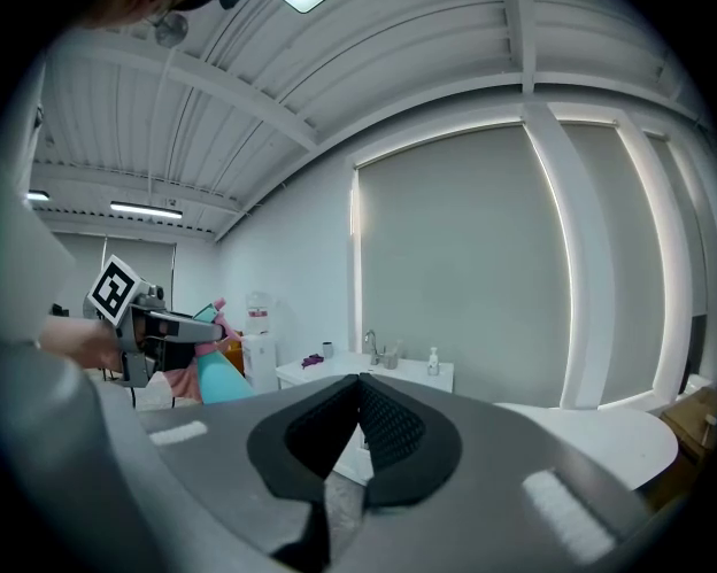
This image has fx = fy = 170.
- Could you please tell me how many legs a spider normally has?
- A spider normally has eight legs.
- Estimate the distance between the camera and the spot at x=223, y=382. In centimeters, please. Answer in JSON.
- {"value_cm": 18.6}
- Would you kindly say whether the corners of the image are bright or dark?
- The corners of the image are dark.
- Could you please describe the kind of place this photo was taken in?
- It is an indoor room with white walls, a white beamed ceiling and tall windows covered by blinds.
- Find the real distance, not the image one, between the spot at x=223, y=382 and the spot at x=221, y=387. In centimeters, please. Answer in JSON.
- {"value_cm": 0.7}
- Give me the range from the camera to the spot at x=403, y=211. In centimeters, please. Answer in JSON.
- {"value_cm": 127.1}
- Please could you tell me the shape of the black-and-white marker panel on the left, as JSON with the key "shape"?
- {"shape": "square"}
- Work out how far the spot at x=221, y=387 is from the camera's viewpoint. In centimeters, please. Answer in JSON.
- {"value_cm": 18.0}
